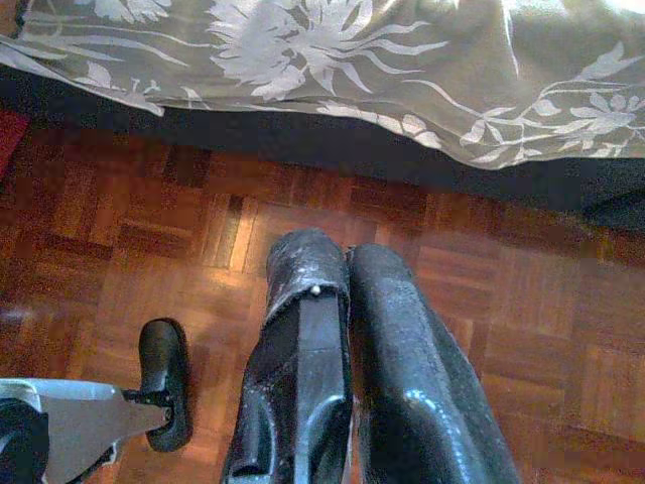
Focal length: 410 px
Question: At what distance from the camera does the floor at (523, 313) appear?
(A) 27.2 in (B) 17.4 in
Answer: (A)

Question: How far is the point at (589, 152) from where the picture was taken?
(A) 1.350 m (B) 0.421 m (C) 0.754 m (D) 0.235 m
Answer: (B)

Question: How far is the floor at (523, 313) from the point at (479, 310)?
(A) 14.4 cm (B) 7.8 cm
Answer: (B)

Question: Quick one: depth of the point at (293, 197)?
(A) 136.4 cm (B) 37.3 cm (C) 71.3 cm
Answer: (C)

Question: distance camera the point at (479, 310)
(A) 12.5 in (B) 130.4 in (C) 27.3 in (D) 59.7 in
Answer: (C)

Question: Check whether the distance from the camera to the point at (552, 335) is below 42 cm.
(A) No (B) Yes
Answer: (A)

